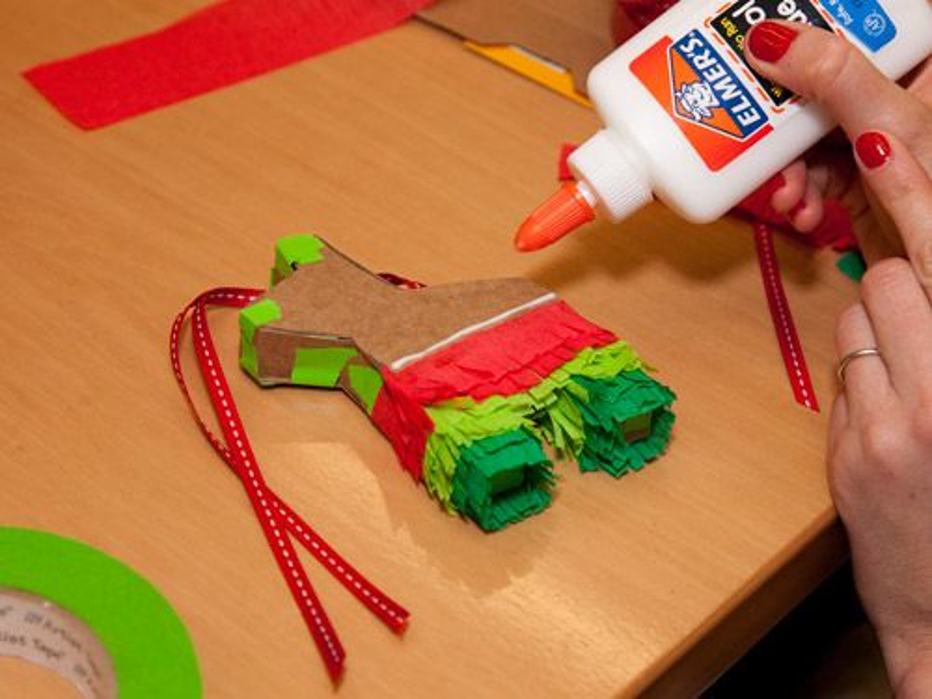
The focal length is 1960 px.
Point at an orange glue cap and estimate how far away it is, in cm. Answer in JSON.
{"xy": [556, 219], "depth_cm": 57.5}
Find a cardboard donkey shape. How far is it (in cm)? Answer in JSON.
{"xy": [461, 377], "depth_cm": 53.3}
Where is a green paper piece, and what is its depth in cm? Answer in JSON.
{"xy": [617, 418], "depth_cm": 53.6}
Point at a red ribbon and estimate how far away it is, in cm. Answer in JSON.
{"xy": [263, 496], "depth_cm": 53.0}
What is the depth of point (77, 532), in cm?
52.1
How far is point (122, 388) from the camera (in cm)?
55.9
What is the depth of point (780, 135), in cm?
57.2
